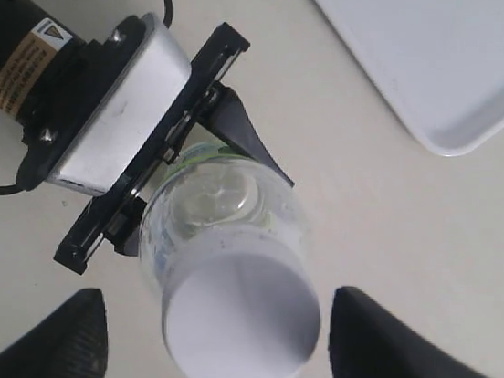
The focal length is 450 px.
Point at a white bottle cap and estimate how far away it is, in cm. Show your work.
Pixel: (241, 309)
Endpoints: (162, 311), (319, 311)
Size in the image = 319 - 162 = 157 px
True size ≈ 3.8 cm
Distance from the camera = focal length · true size / size in the image = 450 · 3.8 / 157 = 10.9 cm
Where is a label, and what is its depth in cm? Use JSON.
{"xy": [38, 48], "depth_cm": 22.9}
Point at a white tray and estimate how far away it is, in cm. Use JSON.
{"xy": [432, 51], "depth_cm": 35.6}
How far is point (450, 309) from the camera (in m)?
0.36
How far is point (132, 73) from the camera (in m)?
0.17
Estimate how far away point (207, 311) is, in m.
0.11
